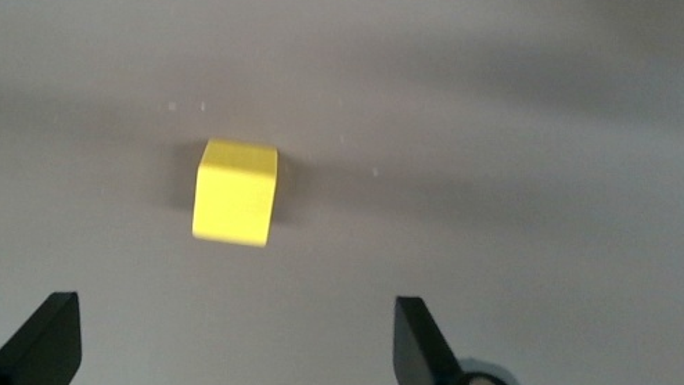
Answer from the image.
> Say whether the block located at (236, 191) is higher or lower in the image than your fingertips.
higher
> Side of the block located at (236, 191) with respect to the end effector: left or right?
left
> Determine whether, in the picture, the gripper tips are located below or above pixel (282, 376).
above
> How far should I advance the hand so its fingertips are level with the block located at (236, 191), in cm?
17.9cm
